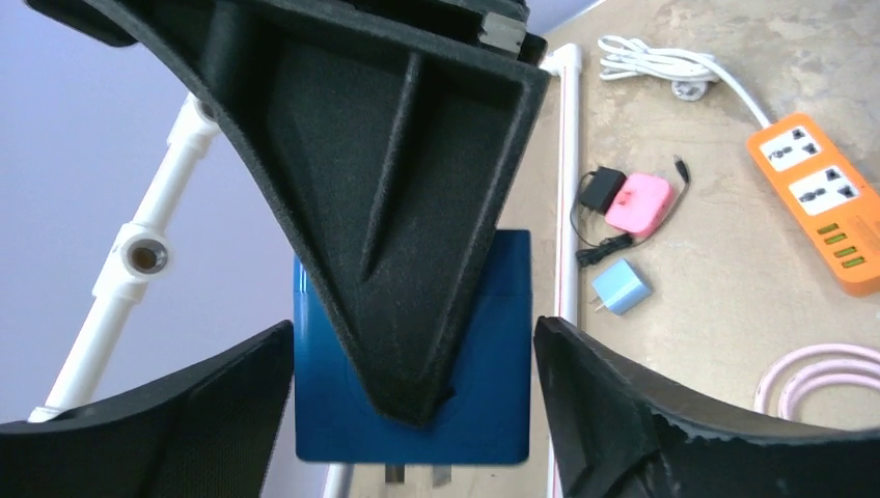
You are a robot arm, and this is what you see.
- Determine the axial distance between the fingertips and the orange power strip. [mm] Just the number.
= 180
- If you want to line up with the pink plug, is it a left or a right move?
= right
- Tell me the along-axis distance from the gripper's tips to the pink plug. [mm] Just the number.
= 280
